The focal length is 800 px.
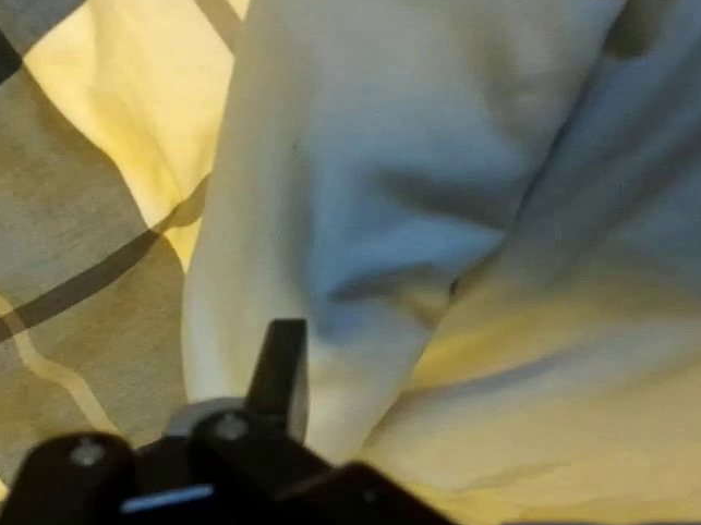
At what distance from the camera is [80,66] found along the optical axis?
0.924ft

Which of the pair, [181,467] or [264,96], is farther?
[264,96]

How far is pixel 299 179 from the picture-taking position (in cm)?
19.0

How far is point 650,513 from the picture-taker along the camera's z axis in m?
0.252

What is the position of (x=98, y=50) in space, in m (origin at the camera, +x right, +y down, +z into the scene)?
(-0.086, -0.072, 0.276)

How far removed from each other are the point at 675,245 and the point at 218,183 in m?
0.116

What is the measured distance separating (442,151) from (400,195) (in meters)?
0.013

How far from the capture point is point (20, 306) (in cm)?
33.3

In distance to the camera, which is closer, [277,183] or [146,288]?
[277,183]

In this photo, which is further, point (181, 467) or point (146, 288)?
point (146, 288)

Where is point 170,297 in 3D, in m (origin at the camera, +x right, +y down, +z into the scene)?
(-0.069, 0.014, 0.310)

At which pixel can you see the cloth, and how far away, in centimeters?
(624, 199), 18.6 centimeters

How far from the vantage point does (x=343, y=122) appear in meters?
0.185

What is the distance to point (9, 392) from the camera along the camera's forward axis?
0.358 meters

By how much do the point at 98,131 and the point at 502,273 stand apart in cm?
16.7

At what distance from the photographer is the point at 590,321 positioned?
8.27 inches

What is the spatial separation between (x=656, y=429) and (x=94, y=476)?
0.187 meters

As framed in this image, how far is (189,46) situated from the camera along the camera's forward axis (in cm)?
26.4
